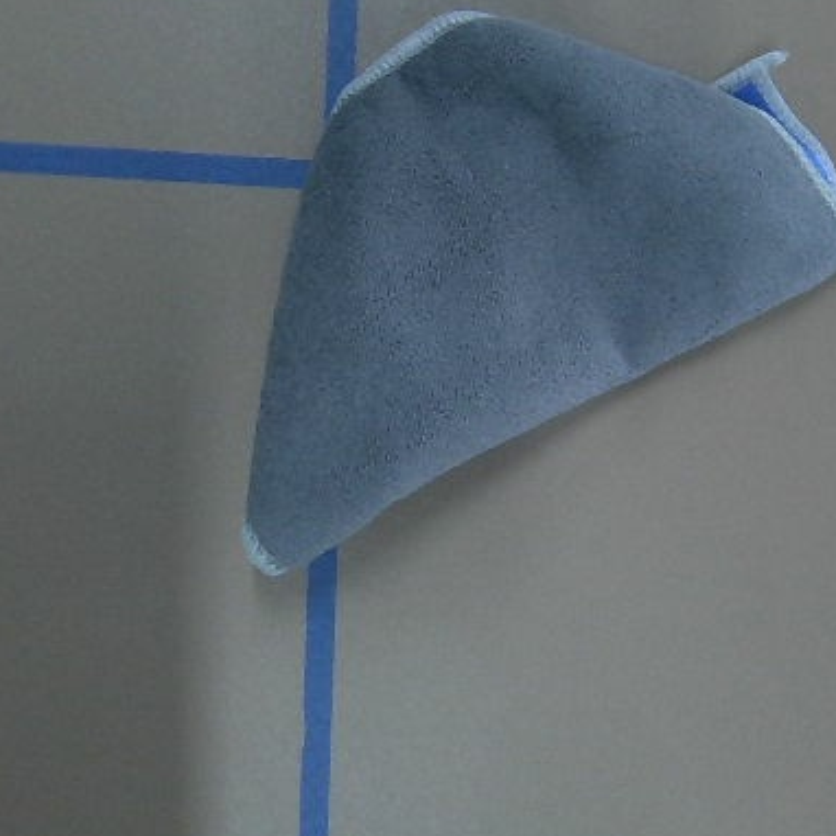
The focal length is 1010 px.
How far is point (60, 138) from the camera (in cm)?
34.4
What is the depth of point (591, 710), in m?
0.366
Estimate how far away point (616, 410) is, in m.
0.370
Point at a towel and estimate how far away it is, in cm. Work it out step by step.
Location: (528, 296)
Edges: (270, 345), (770, 75)
Apparent span = sqrt((770 - 270)^2 + (345 - 75)^2) = 568 px
True span ≈ 20.5 cm
Distance from the camera = focal length * true span / apparent span = 1010 * 20.5 / 568 = 36.5 cm
